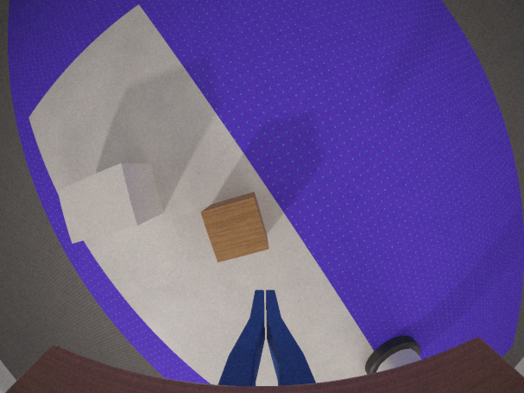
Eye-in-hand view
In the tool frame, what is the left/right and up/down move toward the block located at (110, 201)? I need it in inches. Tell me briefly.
Move 5.1 inches left and 2.4 inches up.
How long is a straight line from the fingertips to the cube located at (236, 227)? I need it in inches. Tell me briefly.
The cube located at (236, 227) is 2.6 inches away.
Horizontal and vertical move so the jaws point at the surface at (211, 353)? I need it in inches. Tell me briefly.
Approximately 2.7 inches left and 5.7 inches down.
